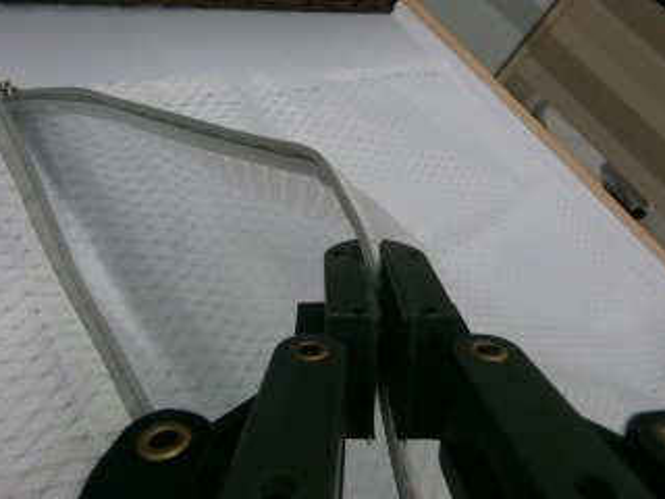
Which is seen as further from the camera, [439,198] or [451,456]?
[439,198]

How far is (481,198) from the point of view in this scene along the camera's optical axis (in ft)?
0.918

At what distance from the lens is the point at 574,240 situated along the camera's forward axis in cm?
30.1

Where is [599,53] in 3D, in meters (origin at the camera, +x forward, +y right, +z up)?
(1.175, 0.700, 0.515)

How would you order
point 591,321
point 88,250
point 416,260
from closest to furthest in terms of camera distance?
point 416,260 → point 88,250 → point 591,321

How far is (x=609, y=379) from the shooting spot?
23.4cm

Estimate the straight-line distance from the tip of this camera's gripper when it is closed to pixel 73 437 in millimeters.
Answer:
91

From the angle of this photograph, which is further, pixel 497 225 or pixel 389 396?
pixel 497 225

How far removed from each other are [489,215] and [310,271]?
0.137 metres

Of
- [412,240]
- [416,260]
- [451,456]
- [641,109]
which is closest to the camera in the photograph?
[451,456]

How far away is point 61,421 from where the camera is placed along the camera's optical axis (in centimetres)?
12.2

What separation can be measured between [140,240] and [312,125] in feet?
0.398

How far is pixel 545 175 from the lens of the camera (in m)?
0.337

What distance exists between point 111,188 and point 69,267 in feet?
0.124

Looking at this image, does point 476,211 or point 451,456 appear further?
point 476,211

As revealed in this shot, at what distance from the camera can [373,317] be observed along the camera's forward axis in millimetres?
79

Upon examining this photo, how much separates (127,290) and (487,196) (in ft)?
0.717

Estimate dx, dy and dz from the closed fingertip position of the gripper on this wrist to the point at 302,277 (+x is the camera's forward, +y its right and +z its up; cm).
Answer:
(7.4, -2.1, -0.5)

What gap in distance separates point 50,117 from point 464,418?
19.0cm

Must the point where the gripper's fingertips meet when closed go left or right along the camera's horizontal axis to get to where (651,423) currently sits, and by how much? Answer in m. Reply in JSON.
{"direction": "right", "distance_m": 0.030}

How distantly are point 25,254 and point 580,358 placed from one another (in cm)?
25.1

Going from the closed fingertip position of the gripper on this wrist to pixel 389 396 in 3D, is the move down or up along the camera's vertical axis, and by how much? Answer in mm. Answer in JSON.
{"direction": "down", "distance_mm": 21}

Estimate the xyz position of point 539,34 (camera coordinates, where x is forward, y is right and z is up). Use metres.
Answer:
(1.237, 0.570, 0.593)

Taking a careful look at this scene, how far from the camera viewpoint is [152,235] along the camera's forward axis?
16.7cm

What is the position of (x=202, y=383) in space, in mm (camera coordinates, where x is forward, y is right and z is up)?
(145, -42, -43)

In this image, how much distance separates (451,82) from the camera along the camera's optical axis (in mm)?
359

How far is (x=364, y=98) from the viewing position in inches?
11.35
